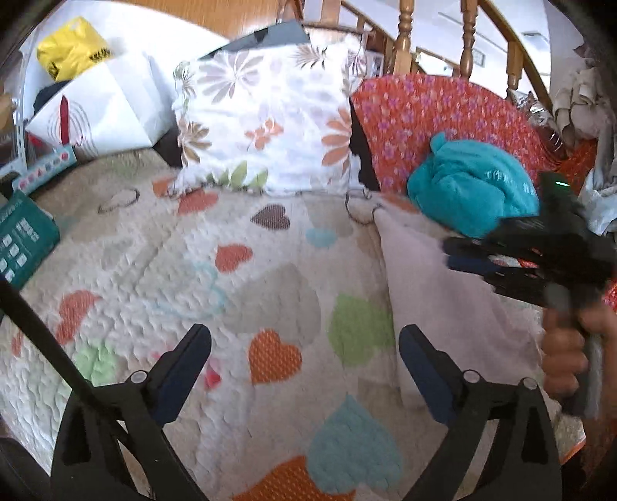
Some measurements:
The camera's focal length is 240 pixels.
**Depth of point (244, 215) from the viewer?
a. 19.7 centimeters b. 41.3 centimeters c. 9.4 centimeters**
b.

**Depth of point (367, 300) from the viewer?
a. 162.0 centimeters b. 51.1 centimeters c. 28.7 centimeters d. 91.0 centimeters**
c.

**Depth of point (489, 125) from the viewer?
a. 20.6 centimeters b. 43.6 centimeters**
b.

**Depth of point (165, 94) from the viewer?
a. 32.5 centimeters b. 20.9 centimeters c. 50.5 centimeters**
c.

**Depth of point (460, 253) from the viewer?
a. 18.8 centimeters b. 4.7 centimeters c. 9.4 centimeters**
a.

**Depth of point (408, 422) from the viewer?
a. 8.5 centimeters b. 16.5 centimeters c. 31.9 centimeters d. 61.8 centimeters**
b.

